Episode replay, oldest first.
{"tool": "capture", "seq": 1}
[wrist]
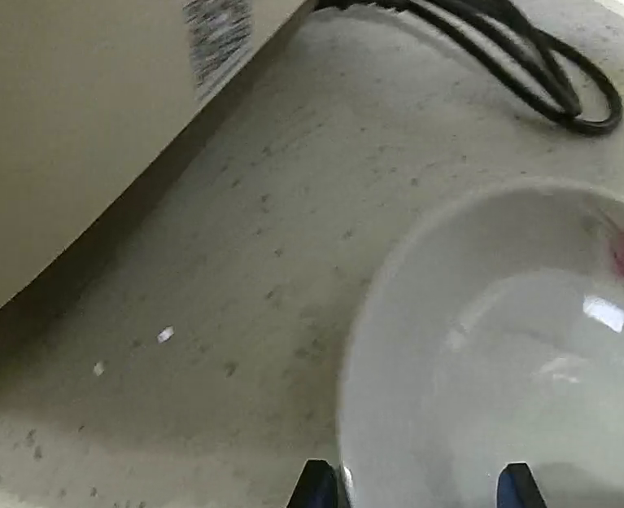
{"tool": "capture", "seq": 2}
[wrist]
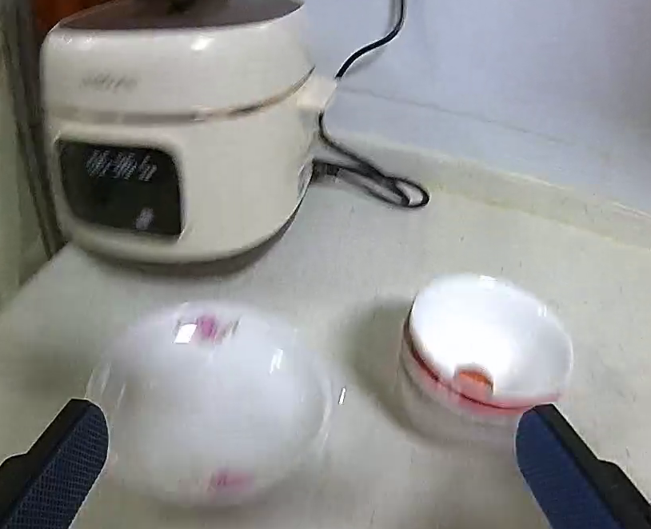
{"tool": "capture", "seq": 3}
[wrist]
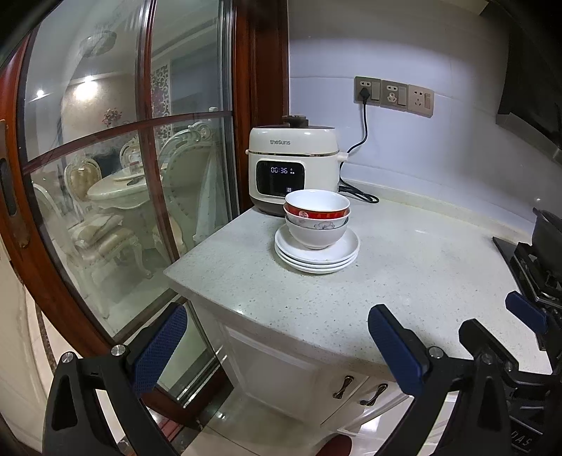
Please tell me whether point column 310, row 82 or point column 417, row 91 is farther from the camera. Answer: Point column 310, row 82.
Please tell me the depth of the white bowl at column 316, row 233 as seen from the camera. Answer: Approximately 31.3 centimeters.
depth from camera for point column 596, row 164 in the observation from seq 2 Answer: Approximately 48.5 centimeters.
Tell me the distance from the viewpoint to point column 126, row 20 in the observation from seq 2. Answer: Approximately 27.7 centimeters.
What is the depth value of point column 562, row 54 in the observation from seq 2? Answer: Approximately 43.5 centimeters.
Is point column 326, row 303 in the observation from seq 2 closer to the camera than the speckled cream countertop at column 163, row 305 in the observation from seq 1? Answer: No.
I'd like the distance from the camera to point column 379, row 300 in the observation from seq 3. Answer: Approximately 25.1 centimeters.
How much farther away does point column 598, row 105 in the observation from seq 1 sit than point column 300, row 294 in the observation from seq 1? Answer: Approximately 5.0 centimeters.
